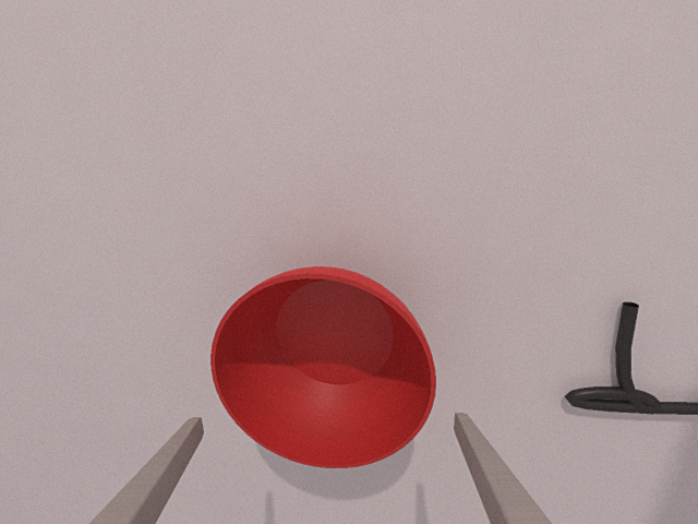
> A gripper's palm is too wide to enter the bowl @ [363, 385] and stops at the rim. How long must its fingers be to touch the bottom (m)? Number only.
0.038
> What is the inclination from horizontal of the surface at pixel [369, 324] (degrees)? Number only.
0
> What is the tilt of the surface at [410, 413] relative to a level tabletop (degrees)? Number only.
79
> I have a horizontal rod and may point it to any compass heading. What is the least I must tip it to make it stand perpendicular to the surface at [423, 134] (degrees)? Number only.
90
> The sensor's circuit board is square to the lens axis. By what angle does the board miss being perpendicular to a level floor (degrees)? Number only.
71
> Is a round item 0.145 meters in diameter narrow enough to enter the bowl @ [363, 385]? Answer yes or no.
no
